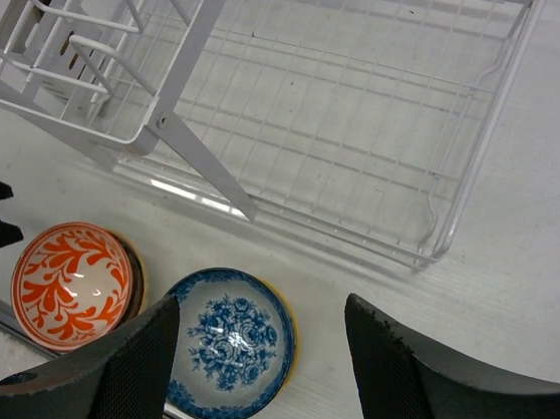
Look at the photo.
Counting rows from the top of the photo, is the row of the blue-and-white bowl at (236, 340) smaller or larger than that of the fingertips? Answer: The row number is larger for the blue-and-white bowl at (236, 340).
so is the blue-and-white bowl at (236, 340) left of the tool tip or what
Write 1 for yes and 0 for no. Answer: 1
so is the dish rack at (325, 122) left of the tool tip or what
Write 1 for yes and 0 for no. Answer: 0
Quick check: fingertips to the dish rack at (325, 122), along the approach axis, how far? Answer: Close to 28.3 centimeters.
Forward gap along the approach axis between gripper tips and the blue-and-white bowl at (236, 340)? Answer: 7.9 centimeters forward.
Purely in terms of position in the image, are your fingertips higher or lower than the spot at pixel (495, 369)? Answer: The fingertips are higher in the image.
